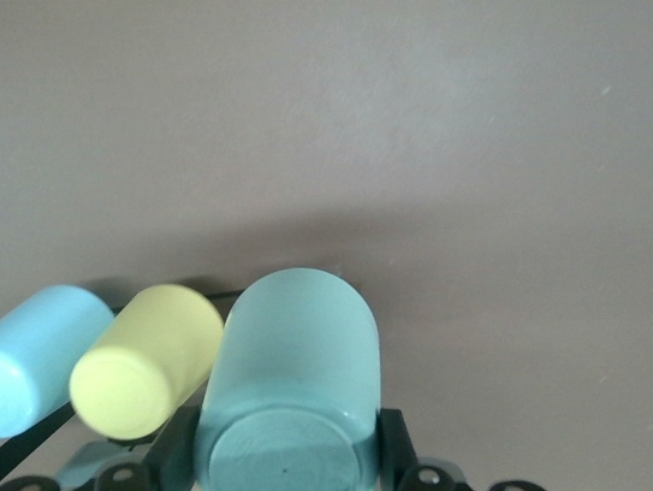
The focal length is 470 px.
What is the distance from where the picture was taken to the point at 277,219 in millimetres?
384

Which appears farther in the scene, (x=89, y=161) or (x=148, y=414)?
(x=89, y=161)

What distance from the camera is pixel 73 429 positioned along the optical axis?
429 millimetres

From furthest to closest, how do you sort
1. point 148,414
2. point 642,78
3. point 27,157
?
1. point 27,157
2. point 642,78
3. point 148,414

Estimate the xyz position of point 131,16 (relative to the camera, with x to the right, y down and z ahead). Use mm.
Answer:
(-149, -175, 358)

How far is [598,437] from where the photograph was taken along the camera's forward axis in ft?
1.345

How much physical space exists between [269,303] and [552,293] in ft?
0.972

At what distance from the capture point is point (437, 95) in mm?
361

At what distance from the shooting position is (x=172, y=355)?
0.257 m

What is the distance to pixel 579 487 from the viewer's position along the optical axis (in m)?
0.420

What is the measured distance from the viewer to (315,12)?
35.3cm

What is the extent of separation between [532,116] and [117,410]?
0.350m

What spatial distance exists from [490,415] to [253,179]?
29.2cm

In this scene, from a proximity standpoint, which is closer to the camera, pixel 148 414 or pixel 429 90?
pixel 148 414

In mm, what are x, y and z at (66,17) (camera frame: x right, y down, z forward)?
(-200, -176, 360)

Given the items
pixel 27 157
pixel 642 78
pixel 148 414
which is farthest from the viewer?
pixel 27 157

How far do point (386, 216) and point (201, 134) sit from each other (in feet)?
0.532

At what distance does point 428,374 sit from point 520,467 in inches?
5.01

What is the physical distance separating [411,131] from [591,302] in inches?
8.17

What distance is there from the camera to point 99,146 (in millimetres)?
378

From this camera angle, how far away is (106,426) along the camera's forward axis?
247 millimetres

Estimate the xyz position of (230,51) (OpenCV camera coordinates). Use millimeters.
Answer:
(-74, -149, 360)
